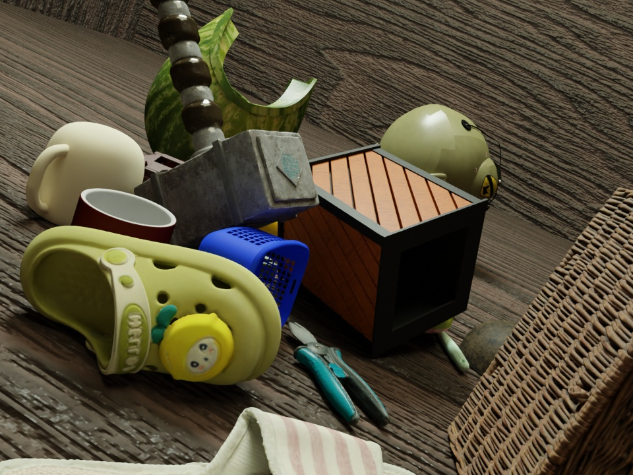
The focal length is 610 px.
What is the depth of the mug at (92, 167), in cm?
61.9
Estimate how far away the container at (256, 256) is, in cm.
52.5
